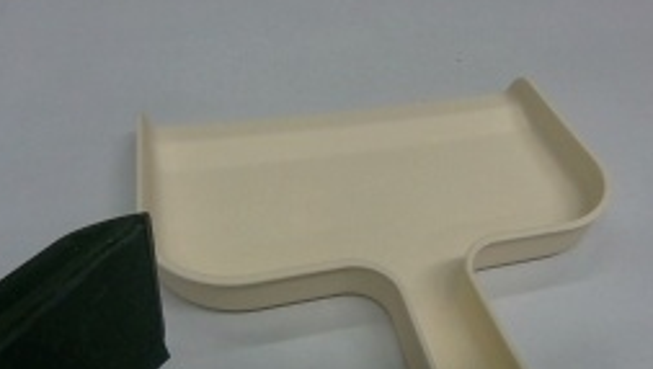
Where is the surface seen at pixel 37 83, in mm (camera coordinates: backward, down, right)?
(-275, -46, -132)

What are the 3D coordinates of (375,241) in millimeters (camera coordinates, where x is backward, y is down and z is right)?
(-205, 21, 18)

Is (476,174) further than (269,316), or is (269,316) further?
(476,174)

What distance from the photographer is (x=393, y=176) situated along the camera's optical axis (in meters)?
0.231

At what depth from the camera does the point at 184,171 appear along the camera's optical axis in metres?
0.230

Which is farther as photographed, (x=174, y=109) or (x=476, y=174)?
(x=174, y=109)

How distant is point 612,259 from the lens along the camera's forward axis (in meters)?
0.202

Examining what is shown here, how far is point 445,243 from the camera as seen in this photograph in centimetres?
20.5

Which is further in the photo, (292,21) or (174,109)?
(292,21)

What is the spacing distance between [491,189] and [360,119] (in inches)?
2.67

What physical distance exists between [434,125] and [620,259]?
0.099 metres

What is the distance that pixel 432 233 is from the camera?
209mm

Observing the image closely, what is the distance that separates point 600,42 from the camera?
1.072ft

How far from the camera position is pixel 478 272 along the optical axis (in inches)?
7.75

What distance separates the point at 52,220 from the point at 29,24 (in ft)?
0.490

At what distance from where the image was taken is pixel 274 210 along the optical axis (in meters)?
0.216

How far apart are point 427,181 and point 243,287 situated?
0.091 m

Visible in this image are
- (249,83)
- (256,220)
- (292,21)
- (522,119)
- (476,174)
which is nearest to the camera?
(256,220)

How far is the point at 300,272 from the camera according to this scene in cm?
17.8

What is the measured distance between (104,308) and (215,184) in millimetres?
152

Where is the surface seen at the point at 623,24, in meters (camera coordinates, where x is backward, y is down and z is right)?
(-0.345, -0.102, 0.189)

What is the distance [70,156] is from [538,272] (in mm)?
190

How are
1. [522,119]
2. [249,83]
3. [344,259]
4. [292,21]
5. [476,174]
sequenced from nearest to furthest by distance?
1. [344,259]
2. [476,174]
3. [522,119]
4. [249,83]
5. [292,21]
